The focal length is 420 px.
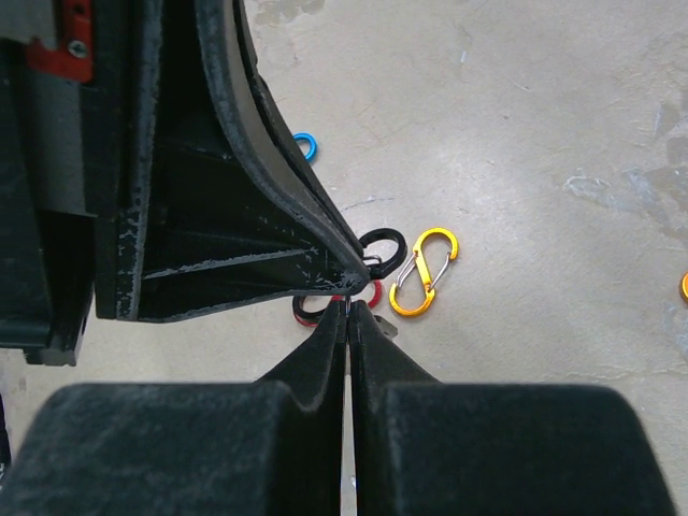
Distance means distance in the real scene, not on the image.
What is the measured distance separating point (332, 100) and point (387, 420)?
0.28 meters

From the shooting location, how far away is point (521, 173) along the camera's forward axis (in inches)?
8.98

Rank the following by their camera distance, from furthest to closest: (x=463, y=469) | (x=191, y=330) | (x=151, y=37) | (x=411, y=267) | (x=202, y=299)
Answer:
(x=191, y=330) > (x=411, y=267) > (x=202, y=299) > (x=151, y=37) > (x=463, y=469)

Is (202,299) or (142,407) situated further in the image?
(202,299)

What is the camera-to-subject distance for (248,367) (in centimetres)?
23.7

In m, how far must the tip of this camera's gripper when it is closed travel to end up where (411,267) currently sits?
0.09

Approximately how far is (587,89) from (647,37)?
0.146 feet

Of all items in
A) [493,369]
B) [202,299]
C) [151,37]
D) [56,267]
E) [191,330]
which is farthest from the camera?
[191,330]

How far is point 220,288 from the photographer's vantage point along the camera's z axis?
0.13 m

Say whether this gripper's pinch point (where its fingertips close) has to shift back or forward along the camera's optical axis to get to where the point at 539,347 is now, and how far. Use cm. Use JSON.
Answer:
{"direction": "forward", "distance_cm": 4.9}

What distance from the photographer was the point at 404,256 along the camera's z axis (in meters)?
0.16

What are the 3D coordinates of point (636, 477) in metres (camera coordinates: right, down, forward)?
(0.020, 0.015, 0.030)

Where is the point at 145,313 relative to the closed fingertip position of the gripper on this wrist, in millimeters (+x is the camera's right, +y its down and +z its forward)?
(-57, -2, -31)

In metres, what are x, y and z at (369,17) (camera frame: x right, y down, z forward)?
(0.013, -0.174, 0.296)

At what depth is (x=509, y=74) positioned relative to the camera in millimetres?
250

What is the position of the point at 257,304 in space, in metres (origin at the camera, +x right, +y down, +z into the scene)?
(-0.055, 0.024, 0.248)

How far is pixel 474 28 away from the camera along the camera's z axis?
0.27m

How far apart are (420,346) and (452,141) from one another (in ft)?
0.39

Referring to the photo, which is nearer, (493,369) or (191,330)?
(493,369)

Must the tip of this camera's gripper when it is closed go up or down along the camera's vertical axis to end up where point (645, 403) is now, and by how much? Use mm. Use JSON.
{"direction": "down", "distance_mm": 45}

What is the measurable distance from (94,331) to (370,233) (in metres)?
0.21

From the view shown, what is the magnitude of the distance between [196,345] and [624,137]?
0.26 m

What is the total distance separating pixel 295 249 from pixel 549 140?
0.17 meters

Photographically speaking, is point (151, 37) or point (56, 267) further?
point (56, 267)

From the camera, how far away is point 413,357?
0.21 m

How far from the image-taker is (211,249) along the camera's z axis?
116 millimetres

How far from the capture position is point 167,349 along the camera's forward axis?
0.26 meters
